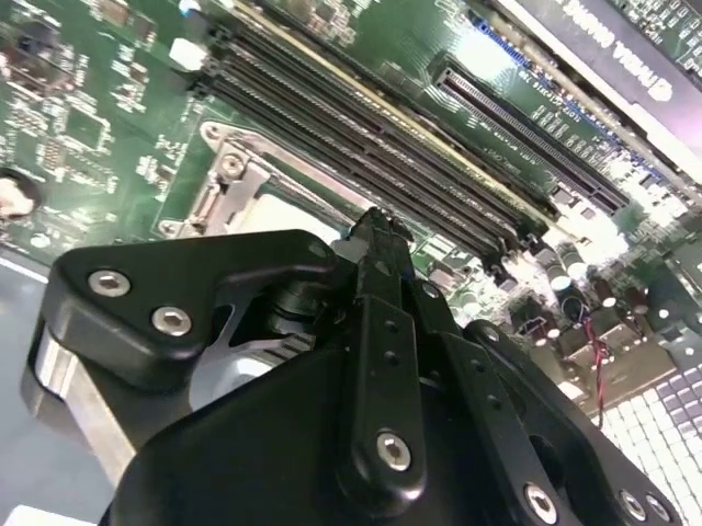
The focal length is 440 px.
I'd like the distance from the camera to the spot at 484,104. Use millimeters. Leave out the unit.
145
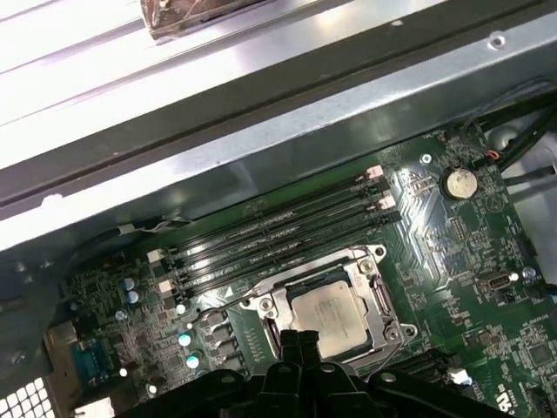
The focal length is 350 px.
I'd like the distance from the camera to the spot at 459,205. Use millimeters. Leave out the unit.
230
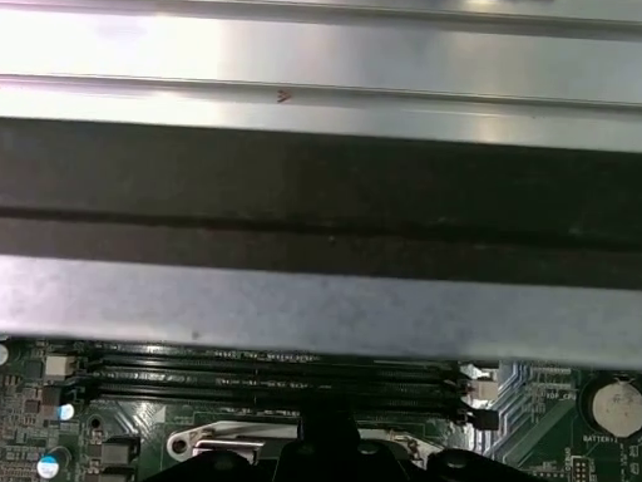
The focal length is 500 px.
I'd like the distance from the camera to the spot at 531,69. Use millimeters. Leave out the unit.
230
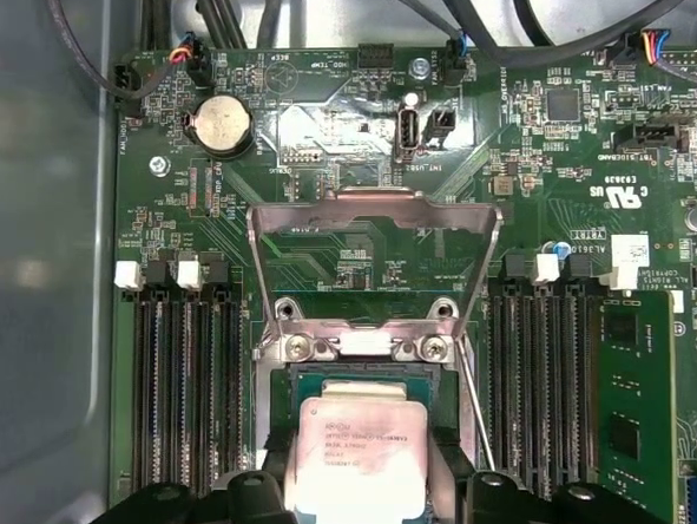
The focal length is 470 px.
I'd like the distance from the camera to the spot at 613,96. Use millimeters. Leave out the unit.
171
